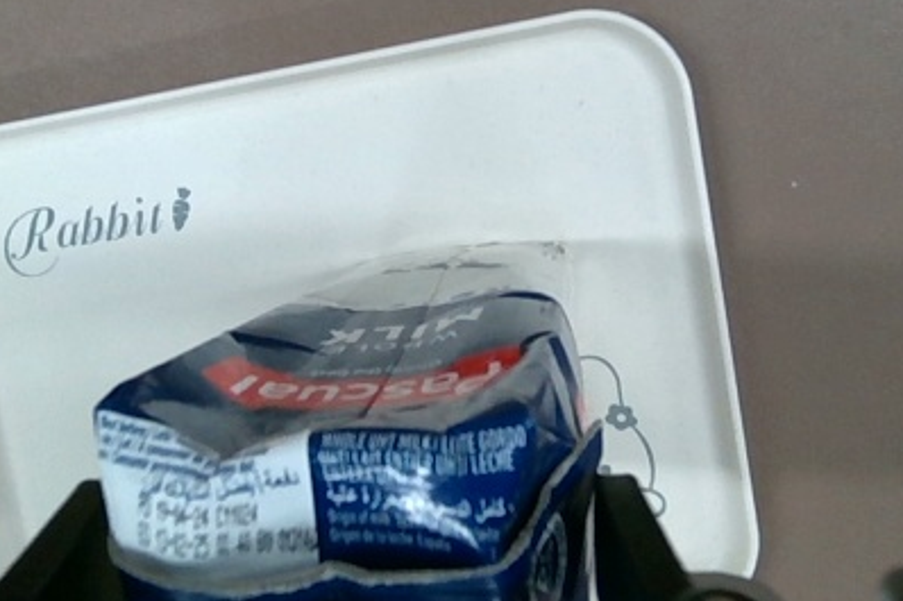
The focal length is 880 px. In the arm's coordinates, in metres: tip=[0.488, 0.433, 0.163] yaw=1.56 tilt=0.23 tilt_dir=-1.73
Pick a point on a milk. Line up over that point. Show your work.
Milk: pixel (343, 506)
Spot straight below the gripper: (358, 497)
Gap right in the picture ≈ 0.011 m
Gap up in the picture ≈ 0.018 m
Picture right, in the arm's axes = (cos(yaw), sin(yaw)) = (cos(1.56), sin(1.56)) = (0.011, 1.000)
Picture up, in the arm's axes = (-sin(yaw), cos(yaw)) = (-1.000, 0.011)
Move = gap right × picture right + gap up × picture up = 0.011 × (0.011, 1.000) + 0.018 × (-1.000, 0.011) = (-0.018, 0.011) m
Goal = tip + move = (0.488, 0.433) + (-0.018, 0.011) = (0.470, 0.444) m
Length of the move = √((-0.018)² + 0.011²) = 0.021 m
Lined up to begin with (within 0.02 m)? 0.021 ≥ 0.02, so no
